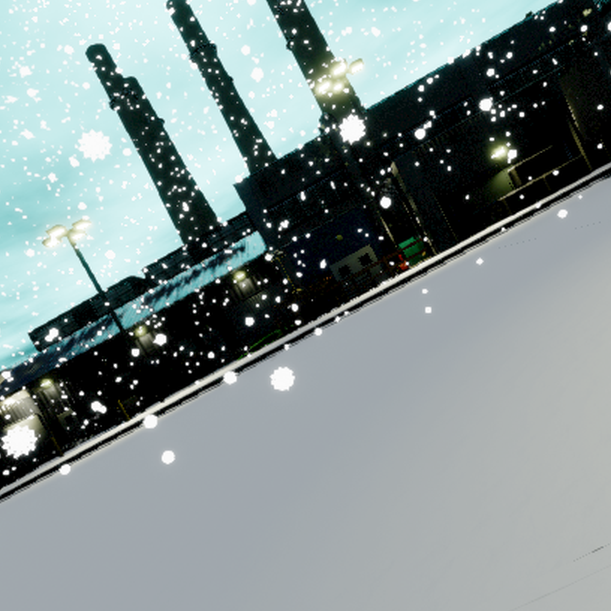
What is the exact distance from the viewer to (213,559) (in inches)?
119

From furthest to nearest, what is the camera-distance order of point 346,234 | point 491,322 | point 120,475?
point 346,234, point 120,475, point 491,322

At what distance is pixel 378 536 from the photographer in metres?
2.25

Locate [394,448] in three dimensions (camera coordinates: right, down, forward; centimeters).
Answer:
(62, 99, 322)

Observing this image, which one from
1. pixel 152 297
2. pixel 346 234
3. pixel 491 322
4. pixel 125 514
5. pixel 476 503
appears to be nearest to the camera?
pixel 476 503

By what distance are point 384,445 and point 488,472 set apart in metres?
1.16

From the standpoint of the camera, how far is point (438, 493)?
235 cm

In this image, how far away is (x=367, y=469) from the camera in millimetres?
3112

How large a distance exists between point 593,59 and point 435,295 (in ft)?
37.0

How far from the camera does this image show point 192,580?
2878 mm

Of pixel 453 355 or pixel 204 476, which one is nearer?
pixel 453 355

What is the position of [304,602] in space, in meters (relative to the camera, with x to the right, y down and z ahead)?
(0.00, 1.31, 2.06)

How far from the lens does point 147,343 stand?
132ft

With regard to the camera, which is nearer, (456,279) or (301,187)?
(456,279)

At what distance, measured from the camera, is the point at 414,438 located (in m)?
3.22

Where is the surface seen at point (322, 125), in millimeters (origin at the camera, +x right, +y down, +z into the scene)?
(1146, -11246, 30624)

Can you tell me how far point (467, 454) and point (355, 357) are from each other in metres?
5.39

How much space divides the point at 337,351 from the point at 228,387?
278 inches

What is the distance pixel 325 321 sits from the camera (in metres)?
19.2

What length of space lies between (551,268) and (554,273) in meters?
0.44

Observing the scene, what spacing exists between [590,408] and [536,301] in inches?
116

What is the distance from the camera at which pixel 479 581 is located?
1.63 meters
